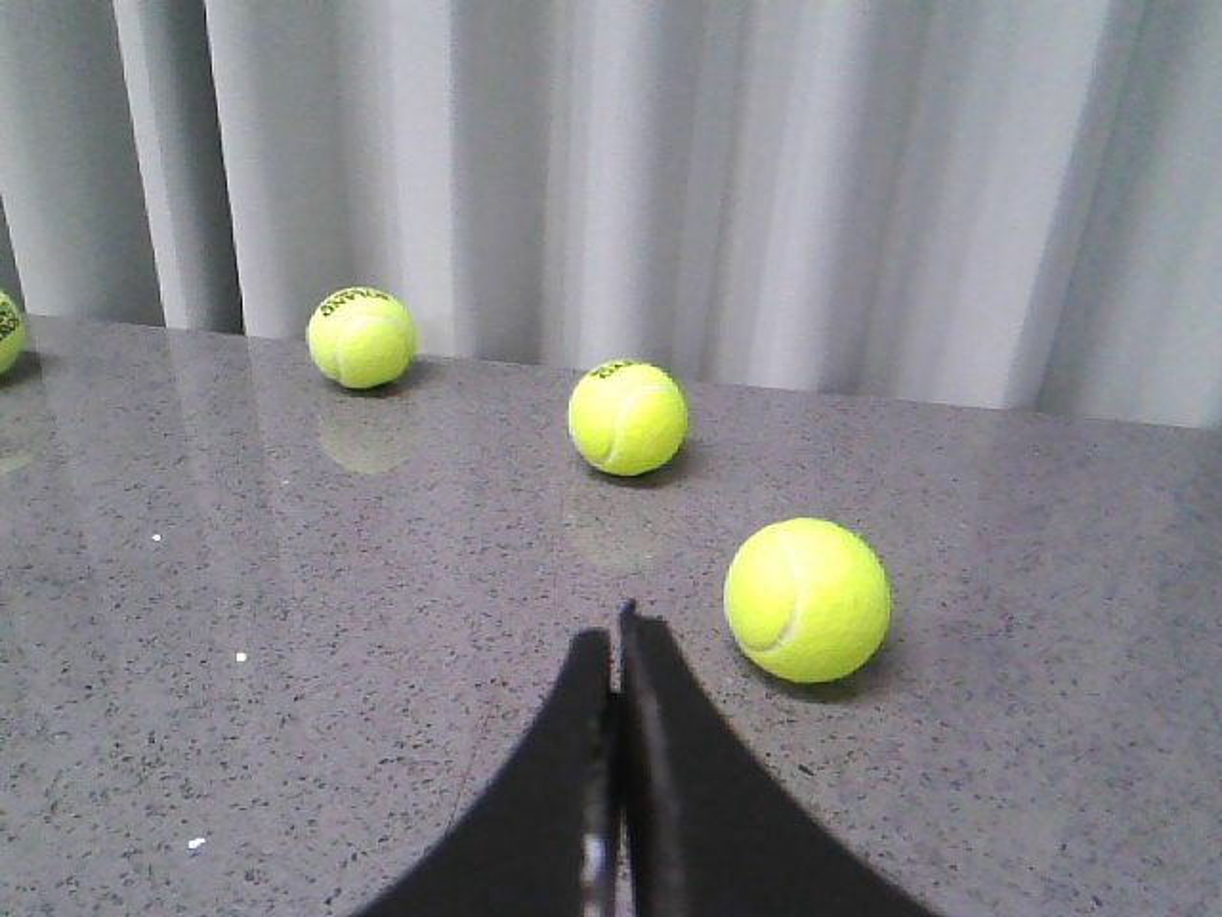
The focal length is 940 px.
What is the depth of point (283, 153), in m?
0.657
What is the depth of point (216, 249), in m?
0.705
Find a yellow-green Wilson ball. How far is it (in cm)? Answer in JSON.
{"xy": [808, 593], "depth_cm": 36.5}
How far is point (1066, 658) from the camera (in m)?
0.419
